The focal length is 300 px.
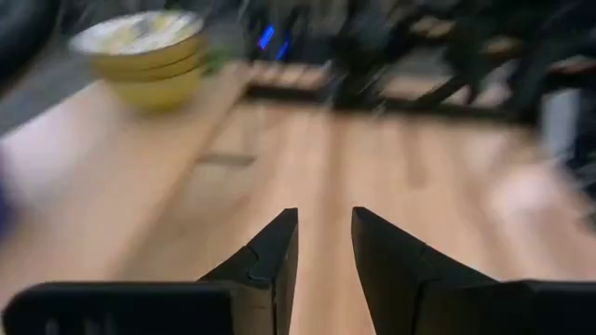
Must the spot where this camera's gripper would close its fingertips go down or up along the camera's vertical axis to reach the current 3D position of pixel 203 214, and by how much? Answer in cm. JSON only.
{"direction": "down", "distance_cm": 4.3}

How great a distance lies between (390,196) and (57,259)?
38.3 cm

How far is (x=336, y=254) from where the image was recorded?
0.375m

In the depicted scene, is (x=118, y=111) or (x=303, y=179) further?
(x=303, y=179)

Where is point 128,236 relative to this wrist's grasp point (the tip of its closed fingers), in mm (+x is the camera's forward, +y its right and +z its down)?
(117, -140, 31)

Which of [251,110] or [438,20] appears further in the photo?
[251,110]

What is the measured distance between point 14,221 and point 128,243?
0.333 ft

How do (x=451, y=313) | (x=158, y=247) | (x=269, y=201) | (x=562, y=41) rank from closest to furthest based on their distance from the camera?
(x=451, y=313), (x=562, y=41), (x=158, y=247), (x=269, y=201)

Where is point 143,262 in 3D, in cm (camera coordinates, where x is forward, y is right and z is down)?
(37.0, -19.3, 11.4)

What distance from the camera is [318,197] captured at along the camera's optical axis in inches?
17.46

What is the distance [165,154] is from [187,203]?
0.536 feet

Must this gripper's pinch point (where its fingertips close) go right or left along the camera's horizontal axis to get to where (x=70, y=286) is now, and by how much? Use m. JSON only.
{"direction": "left", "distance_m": 0.037}

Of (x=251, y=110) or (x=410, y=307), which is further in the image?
(x=251, y=110)

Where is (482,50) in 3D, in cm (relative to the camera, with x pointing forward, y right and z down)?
(30.3, 18.6, -12.2)

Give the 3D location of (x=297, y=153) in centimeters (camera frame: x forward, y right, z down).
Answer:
(51.8, -0.5, -3.0)

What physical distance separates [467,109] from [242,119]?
0.448 m

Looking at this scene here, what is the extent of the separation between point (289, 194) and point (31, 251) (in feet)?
0.966

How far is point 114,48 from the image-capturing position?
0.275 m

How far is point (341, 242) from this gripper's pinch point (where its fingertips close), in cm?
29.1

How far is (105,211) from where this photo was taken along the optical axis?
0.799ft

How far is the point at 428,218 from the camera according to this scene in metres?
0.412

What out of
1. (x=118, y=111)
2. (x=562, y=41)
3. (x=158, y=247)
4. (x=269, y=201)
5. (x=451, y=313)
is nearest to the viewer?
(x=451, y=313)

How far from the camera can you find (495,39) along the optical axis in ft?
1.021

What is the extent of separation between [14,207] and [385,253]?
0.311m

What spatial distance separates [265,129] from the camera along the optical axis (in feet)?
1.855

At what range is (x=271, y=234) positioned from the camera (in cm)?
8.2

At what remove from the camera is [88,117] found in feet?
1.105
